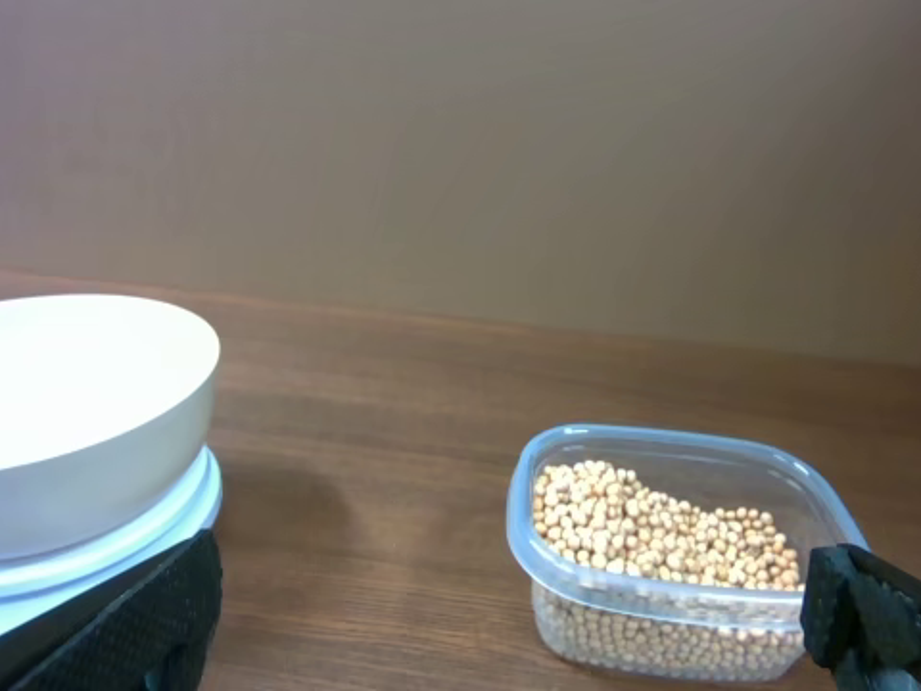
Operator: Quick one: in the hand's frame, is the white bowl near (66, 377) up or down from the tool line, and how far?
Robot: Down 9.3 cm
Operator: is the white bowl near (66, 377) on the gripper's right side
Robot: No
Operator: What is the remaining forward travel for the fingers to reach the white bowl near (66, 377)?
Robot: 24.1 cm
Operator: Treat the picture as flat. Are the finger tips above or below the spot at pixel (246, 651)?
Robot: Above
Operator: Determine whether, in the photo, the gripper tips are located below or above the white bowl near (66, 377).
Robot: Below
